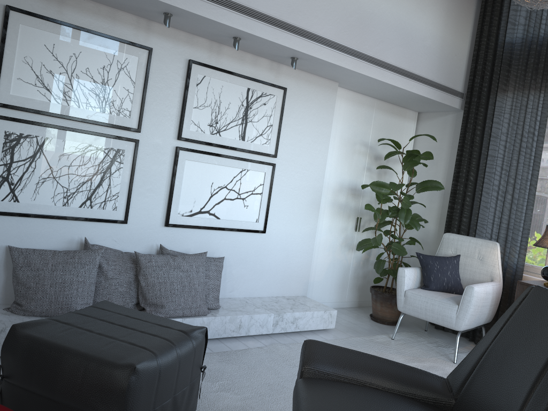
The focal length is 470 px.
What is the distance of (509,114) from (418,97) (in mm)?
701

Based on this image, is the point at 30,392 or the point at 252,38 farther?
the point at 252,38

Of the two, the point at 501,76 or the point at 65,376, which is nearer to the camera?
the point at 65,376

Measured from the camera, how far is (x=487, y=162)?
3814 millimetres

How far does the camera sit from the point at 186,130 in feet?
10.1

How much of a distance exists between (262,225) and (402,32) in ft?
5.96

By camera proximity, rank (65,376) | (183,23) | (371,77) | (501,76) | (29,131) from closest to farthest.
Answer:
(65,376)
(29,131)
(183,23)
(371,77)
(501,76)

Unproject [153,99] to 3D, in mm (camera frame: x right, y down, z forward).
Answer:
(-748, -539, 2951)

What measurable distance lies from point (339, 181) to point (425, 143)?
1.03m

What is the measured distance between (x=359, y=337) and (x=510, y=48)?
8.38 ft

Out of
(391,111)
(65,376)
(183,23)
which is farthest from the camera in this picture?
(391,111)

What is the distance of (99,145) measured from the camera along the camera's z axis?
2.77 m

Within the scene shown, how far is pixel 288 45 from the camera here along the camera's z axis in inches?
119

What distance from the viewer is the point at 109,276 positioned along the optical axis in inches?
106

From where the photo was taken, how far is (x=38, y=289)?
2462 mm

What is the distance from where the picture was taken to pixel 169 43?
298 centimetres

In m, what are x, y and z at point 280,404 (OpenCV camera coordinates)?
(0.03, 1.02, 2.21)

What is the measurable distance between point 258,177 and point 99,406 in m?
2.10

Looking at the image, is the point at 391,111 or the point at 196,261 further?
the point at 391,111

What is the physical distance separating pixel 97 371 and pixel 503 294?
121 inches

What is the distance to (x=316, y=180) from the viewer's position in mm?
3778

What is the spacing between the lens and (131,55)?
283 centimetres

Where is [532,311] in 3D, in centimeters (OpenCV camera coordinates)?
(80, 39, 147)
